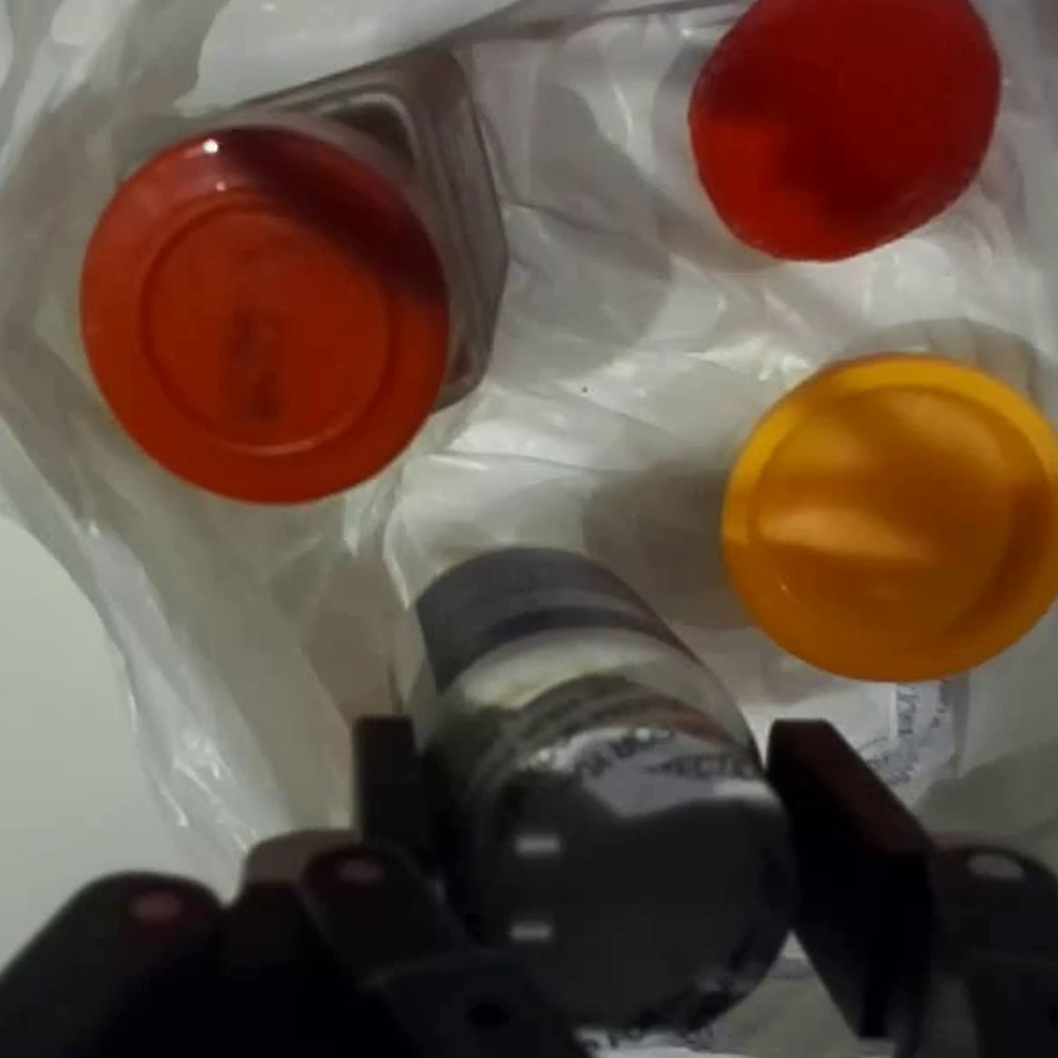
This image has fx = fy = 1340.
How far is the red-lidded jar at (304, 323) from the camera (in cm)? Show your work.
Real span: about 4.4 cm
Edge pixels: (246, 106), (349, 488)
Span in the image = sqrt((349 - 246)^2 + (488 - 106)^2) = 396 px
Depth = focal length * real span / span in the image = 1340 * 4.4 / 396 = 14.9 cm
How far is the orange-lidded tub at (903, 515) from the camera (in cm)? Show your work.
Real span: about 5.1 cm
Edge pixels: (901, 354), (901, 683)
Span in the image = 683 - 354 = 329 px
Depth = focal length * real span / span in the image = 1340 * 5.1 / 329 = 20.8 cm
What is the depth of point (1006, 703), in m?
0.27
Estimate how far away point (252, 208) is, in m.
0.15
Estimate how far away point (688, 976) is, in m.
0.15
